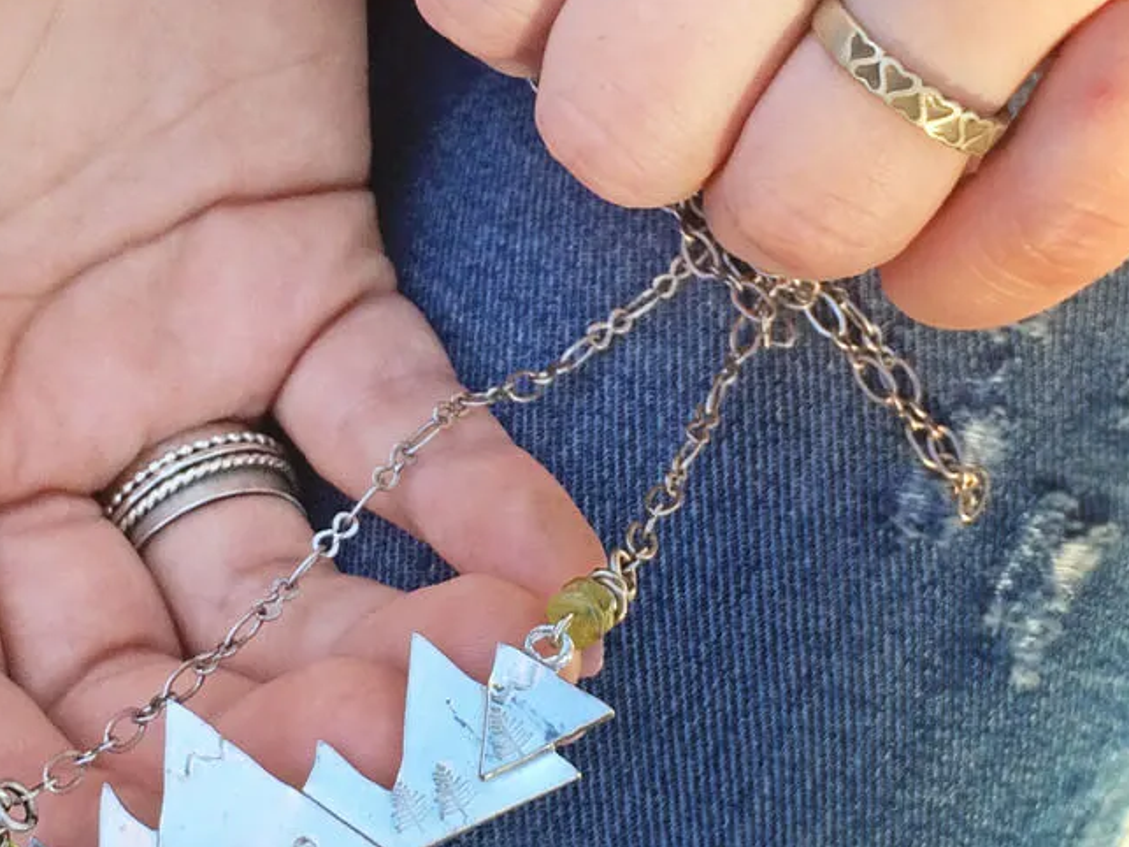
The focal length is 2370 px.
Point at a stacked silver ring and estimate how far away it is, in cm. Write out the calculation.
Pixel: (199, 478)
Opposite edges: (102, 506), (287, 450)
Size in the image = √((287 − 102)² + (506 − 450)²) = 193 px
Physical size ≈ 2.1 cm
Depth = focal length × physical size ÷ size in the image = 2370 × 2.1 ÷ 193 = 25.8 cm
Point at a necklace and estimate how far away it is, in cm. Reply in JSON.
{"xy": [450, 714], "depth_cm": 22.8}
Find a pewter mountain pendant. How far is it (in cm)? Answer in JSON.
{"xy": [295, 830], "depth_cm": 22.5}
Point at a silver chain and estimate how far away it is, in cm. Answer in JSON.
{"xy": [527, 389], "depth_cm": 26.9}
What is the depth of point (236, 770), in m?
0.227
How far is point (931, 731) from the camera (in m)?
0.261
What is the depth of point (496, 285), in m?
0.275
